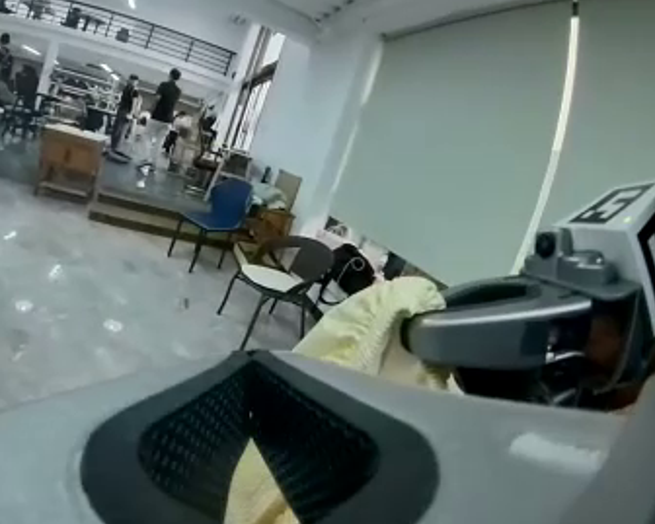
Prompt: Which one is closer to the lens, the surface at [18, 28] or the surface at [461, 0], in this image?
Response: the surface at [461, 0]

Prompt: Distance from camera to the surface at [199, 172]: does it exceed 2.3 m? True or false?
Response: true

Prompt: What is the Euclidean distance between the surface at [86, 45] and the surface at [353, 69]?
Response: 4.01 m

Prompt: Next: the surface at [4, 215] or the surface at [353, 69], which is closer to the camera?
Response: the surface at [4, 215]

Prompt: What's the z-distance of the surface at [86, 45] from the camera?
Response: 2.64 m

Prompt: Can you tell how far the surface at [123, 8] is from the camera?
Response: 2.70 m

